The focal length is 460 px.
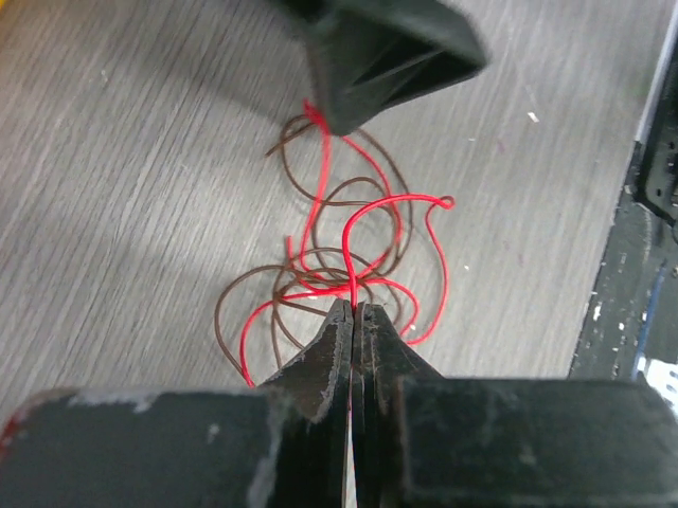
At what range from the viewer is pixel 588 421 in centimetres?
3.2

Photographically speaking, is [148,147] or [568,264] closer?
[148,147]

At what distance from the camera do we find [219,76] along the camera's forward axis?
21.7 cm

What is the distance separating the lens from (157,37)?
20.7 cm

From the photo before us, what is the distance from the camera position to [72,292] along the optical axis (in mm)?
194

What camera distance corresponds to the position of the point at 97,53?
0.198m

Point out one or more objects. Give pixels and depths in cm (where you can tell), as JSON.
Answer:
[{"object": "black base rail", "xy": [661, 266], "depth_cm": 33.5}, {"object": "red cable", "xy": [346, 247]}]

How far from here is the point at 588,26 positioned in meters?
0.311

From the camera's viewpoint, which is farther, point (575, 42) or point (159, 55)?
point (575, 42)

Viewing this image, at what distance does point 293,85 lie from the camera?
230mm

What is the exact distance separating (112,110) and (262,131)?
64 millimetres

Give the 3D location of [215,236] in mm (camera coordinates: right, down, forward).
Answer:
(-56, -8, 215)

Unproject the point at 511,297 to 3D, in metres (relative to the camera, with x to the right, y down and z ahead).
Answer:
(0.109, 0.028, 0.281)

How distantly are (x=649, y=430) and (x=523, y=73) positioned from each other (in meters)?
0.303

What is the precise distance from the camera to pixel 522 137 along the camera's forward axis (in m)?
0.286

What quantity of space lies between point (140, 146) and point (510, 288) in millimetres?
219

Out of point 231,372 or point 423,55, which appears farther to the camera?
point 231,372
